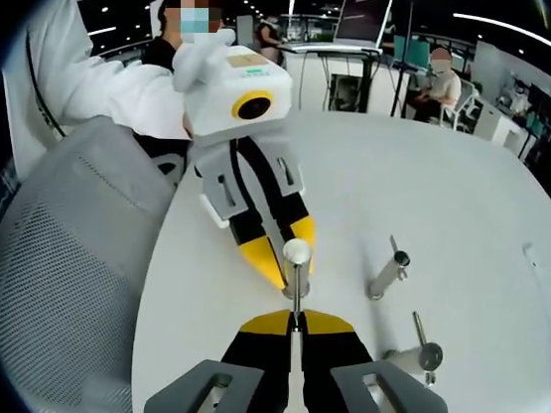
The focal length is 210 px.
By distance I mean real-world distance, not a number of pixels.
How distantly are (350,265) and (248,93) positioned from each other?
0.171m

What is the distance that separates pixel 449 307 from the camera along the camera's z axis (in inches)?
5.55

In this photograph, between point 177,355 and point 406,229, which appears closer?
point 177,355

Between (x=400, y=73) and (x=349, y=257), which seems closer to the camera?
(x=349, y=257)

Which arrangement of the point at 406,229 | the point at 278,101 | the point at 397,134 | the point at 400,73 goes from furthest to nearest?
the point at 400,73, the point at 397,134, the point at 406,229, the point at 278,101

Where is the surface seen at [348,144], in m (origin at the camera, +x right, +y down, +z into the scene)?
(0.130, -0.113, 0.352)

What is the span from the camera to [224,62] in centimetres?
10.3

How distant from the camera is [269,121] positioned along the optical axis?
6.01 inches

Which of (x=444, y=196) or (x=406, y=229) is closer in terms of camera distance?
(x=406, y=229)

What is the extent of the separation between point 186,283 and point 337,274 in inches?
5.76

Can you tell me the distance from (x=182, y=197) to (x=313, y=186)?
0.588 ft

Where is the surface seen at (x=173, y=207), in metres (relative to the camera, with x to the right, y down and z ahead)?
(-0.137, 0.001, 0.260)

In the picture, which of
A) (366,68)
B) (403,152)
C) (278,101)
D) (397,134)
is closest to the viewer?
(278,101)

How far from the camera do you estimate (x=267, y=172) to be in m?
0.171

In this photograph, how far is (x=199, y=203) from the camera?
0.861 feet

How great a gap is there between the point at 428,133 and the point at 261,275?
526mm

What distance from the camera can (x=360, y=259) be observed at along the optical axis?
0.193m

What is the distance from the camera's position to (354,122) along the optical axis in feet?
1.394

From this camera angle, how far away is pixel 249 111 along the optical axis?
12.5cm

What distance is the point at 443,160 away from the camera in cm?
32.7

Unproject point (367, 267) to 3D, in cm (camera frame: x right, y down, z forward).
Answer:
(9.0, 5.9, 18.6)

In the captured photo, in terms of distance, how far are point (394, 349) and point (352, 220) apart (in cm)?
14.7

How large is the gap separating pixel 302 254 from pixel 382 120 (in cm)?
46.7
